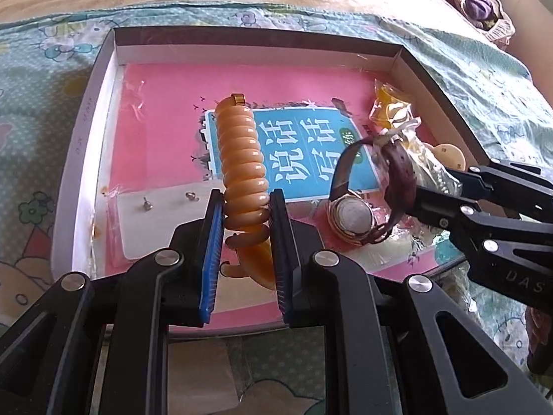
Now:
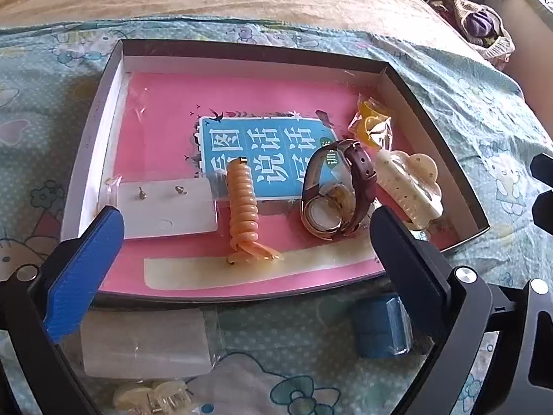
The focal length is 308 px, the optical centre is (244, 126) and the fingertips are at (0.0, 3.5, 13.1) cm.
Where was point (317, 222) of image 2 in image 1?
[347, 225]
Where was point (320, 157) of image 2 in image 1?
[351, 153]
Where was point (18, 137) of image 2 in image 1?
[2, 144]
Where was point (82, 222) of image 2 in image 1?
[76, 239]
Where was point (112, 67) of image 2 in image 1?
[104, 59]
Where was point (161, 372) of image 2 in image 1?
[181, 410]
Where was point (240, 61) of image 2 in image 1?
[245, 47]
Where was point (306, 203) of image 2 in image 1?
[334, 203]
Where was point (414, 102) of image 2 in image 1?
[433, 86]
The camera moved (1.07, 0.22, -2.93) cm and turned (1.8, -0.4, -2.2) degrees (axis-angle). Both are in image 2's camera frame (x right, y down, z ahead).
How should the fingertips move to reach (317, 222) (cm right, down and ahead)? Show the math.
Match in image 1: (347, 225)
Lens distortion: too large to triangulate
Depth ≈ 20.2 cm
Right of the camera ≈ 5.1 cm
Down from the camera ≈ 6.6 cm
From the fingertips = (right, down, depth) − fingertips = (5.1, 6.6, 20.2) − (0.0, 3.5, 13.1) = (5.1, 3.1, 7.1) cm
Would closing now pinch that exact spot? no
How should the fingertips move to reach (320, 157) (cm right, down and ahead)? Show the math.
Match in image 1: (351, 153)
Lens distortion: small
Without the rotation = (351, 153) rotated by (-1.8, 0.4, 2.2) degrees = (352, 167)
Disparity in x = 352 − 320 = 32 px
Pixels from centre = 352 − 244 = 108 px
Depth = (focal length × move right − pixels from centre × move ahead) / disparity = (308 × 1.07 − 108 × (-2.93)) / 32 = (329.56 − (-316.44)) / 32 = 646 / 32 = 20.2 cm
Right of the camera = (x − centre x) × depth / focal length = (320 − 244) × 20.2 / 308 = 5.0 cm
Down from the camera = (y − centre y) × depth / focal length = (157 − 126) × 20.2 / 308 = 2.0 cm
From the fingertips = (right, down, depth) − fingertips = (5.0, 2.0, 20.2) − (0.0, 3.5, 13.1) = (5.0, -1.5, 7.1) cm
Would closing now pinch that exact spot? no
